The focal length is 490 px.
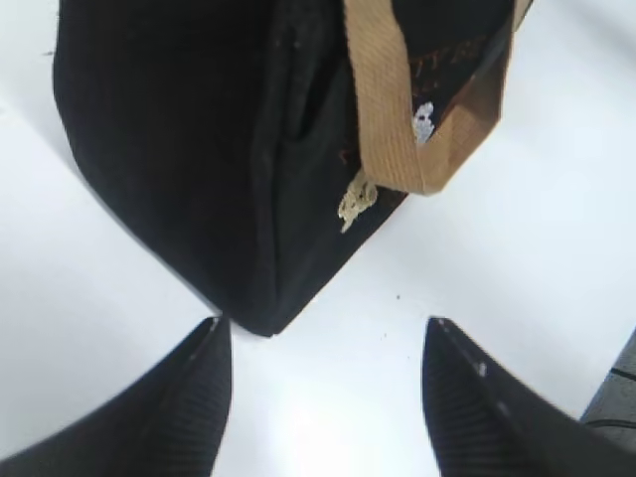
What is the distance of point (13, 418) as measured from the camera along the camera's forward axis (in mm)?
191

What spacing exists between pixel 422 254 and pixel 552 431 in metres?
0.18

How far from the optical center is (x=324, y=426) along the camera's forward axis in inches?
8.51

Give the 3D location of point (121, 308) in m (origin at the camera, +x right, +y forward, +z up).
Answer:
(-0.086, 0.212, -0.036)

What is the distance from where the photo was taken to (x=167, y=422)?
77 millimetres

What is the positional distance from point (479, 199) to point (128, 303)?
0.19 metres

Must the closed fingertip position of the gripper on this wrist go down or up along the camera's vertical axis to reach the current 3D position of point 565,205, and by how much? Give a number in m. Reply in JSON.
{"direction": "up", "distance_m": 0.044}

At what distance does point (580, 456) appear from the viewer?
65 mm

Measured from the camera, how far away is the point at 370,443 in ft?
0.72

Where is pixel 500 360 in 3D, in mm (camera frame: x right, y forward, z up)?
(89, 245, -68)

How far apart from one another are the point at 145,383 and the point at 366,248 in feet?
0.56

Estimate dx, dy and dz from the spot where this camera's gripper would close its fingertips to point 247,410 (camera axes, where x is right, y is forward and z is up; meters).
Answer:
(-0.034, 0.091, -0.048)

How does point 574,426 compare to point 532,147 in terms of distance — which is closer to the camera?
point 574,426

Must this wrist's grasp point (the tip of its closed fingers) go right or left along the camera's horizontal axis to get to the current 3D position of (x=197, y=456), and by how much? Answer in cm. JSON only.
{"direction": "left", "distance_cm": 2.6}

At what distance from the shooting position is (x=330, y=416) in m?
0.22

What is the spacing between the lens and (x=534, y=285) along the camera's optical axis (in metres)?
0.26

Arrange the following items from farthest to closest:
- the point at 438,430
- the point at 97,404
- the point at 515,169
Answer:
the point at 515,169 > the point at 97,404 > the point at 438,430

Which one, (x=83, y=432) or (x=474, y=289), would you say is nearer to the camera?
(x=83, y=432)

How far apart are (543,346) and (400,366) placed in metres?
0.08

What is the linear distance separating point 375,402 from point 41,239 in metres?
0.17

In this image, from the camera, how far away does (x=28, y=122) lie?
23.5cm

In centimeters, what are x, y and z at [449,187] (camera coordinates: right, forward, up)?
(7.1, 27.0, 2.1)

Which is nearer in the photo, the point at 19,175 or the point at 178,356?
the point at 178,356

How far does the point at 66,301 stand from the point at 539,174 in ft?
0.84

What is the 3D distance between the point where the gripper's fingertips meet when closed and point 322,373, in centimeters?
10.9

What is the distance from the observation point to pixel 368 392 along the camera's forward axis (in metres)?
0.23

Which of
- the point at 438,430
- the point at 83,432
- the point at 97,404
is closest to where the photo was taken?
the point at 83,432
